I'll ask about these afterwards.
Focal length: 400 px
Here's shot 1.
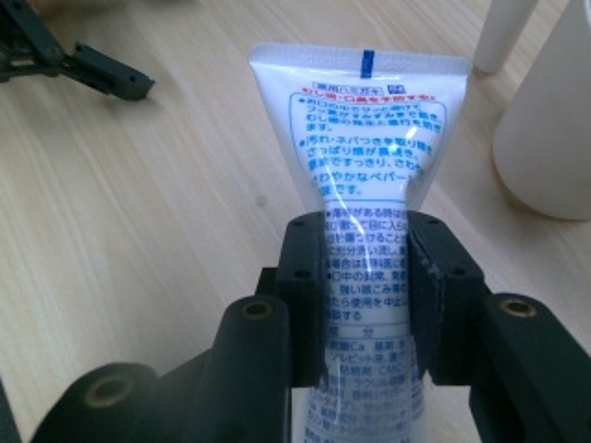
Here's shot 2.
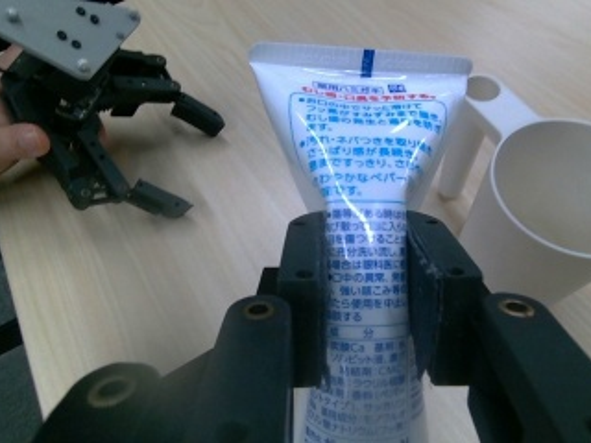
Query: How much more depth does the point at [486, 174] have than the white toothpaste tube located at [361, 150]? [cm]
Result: 8.5 centimetres
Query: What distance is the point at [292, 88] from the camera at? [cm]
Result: 10.9 centimetres
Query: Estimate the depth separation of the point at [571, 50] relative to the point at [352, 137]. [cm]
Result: 24.1 centimetres
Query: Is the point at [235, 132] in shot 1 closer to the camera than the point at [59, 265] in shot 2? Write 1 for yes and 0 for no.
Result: 1
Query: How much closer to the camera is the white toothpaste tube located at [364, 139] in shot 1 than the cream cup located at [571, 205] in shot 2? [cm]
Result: 11.0 centimetres
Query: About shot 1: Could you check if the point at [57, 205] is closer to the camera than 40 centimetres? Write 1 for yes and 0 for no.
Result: 1
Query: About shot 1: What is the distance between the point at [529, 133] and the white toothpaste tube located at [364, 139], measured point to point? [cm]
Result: 9.9 centimetres
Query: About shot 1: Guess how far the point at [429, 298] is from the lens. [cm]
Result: 7.8 centimetres
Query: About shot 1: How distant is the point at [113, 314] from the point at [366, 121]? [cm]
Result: 16.5 centimetres
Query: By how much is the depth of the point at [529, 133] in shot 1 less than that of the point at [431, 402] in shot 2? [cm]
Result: 6.2 centimetres
